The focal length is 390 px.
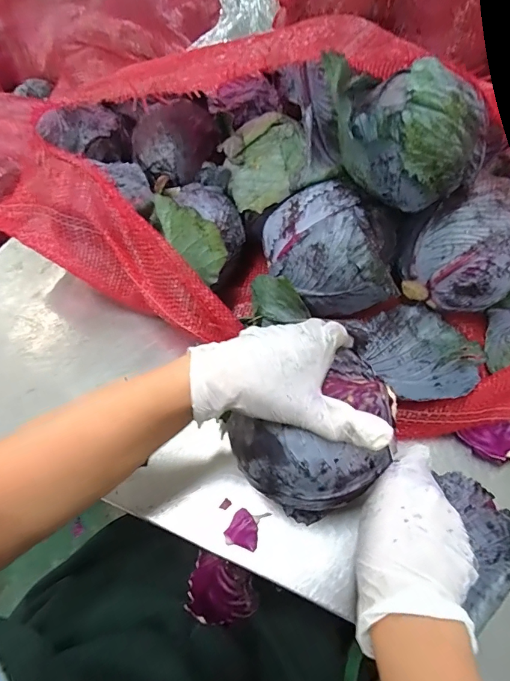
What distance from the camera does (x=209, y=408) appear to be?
0.889 feet

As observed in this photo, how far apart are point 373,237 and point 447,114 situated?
0.122 meters

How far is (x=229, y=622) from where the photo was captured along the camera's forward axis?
429 millimetres

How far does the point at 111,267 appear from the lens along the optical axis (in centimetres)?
48.6

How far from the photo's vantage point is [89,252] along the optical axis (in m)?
0.484

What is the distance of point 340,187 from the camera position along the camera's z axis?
428mm

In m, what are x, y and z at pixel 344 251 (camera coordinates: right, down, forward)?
(0.095, -0.095, 0.414)

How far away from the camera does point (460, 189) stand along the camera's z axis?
42.4cm

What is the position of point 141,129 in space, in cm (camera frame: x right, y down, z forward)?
(-15.5, -28.8, 53.5)

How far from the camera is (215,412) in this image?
276 millimetres

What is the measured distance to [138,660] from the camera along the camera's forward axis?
0.361 metres

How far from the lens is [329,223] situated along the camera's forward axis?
41.4cm

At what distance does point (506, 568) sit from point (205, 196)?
48.0 cm

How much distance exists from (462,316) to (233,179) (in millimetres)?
343

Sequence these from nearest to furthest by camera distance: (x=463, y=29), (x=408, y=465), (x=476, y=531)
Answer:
(x=408, y=465) → (x=476, y=531) → (x=463, y=29)

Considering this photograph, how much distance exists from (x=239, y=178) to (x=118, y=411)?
0.341 meters

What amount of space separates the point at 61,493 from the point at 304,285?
30.9 cm

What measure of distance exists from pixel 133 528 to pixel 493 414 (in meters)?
0.454

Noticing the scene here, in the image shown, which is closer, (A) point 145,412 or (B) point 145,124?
(A) point 145,412

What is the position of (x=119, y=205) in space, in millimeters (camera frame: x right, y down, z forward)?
(-155, -155, 448)

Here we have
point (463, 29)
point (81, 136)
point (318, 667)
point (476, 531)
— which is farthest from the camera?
point (463, 29)

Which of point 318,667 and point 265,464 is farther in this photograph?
point 318,667
